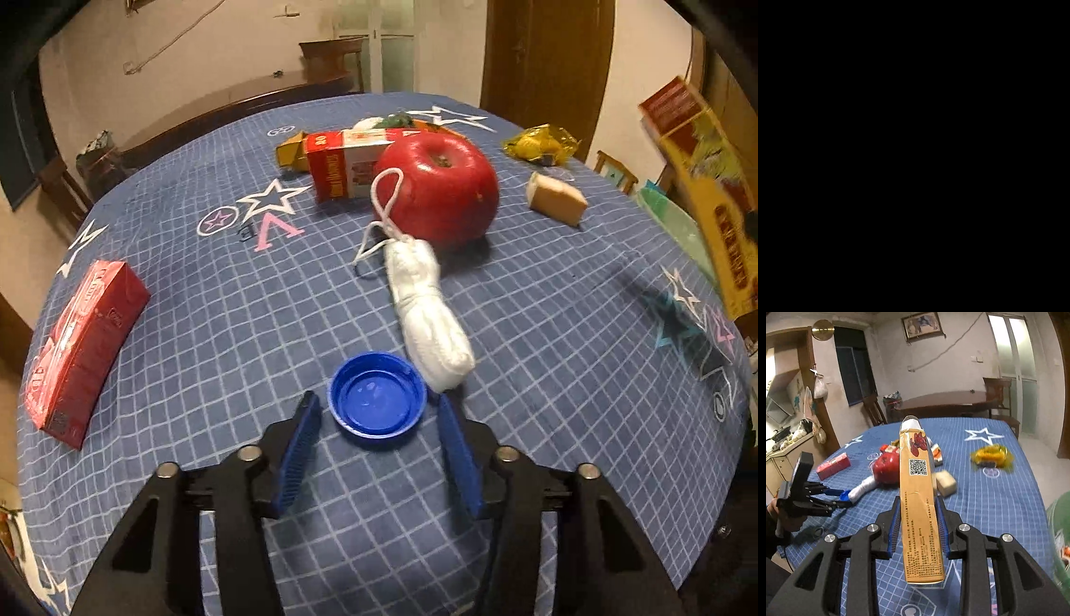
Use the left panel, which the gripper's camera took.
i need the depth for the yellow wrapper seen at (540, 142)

267mm.

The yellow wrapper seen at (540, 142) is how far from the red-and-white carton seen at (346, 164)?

260mm

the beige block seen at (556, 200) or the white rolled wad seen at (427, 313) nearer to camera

The closer one is the white rolled wad.

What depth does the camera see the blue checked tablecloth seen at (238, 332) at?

That's 150mm.

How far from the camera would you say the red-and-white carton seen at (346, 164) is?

That's 187mm.

